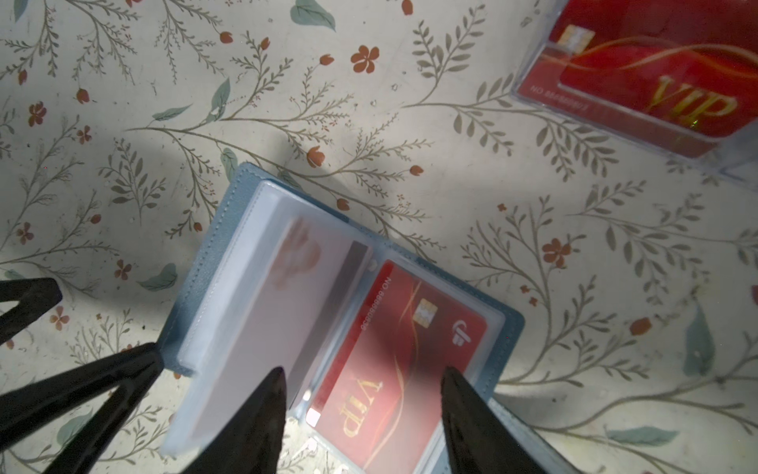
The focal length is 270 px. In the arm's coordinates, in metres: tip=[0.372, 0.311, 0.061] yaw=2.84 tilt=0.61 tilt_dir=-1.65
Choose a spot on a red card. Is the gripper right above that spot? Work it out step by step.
Red card: at (394, 352)
Where the gripper would land: (374, 350)
Gap right in the picture ≈ 0.009 m
Gap up in the picture ≈ 0.000 m
Picture right, in the arm's axes = (cos(yaw), sin(yaw)) = (cos(2.84), sin(2.84)) = (-0.955, 0.297)
Picture up, in the arm's axes = (-sin(yaw), cos(yaw)) = (-0.297, -0.955)
Move = gap right * picture right + gap up * picture up = 0.009 * (-0.955, 0.297) + 0.000 * (-0.297, -0.955) = (-0.009, 0.003) m
New position = tip + move = (0.372, 0.311) + (-0.009, 0.003) = (0.363, 0.314) m
Length of the move = sqrt((-0.009)^2 + 0.003^2) = 0.009 m
Lined up (within 0.02 m)? 0.009 < 0.02, so yes
